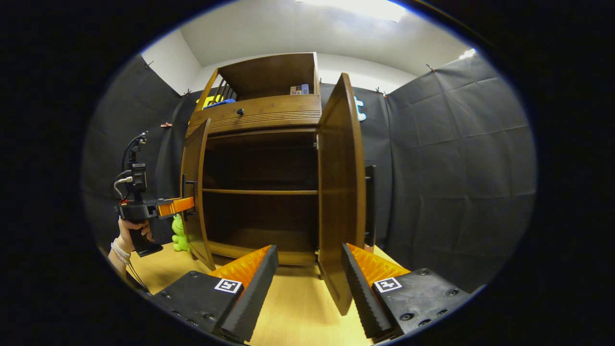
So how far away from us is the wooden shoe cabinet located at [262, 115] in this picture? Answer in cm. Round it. roughly 48 cm
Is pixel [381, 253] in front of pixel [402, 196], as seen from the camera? yes
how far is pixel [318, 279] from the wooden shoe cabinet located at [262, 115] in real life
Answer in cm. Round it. roughly 72 cm
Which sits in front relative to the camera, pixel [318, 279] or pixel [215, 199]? pixel [318, 279]
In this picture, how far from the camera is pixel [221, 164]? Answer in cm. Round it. roughly 75 cm
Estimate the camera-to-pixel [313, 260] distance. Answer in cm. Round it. roughly 54 cm
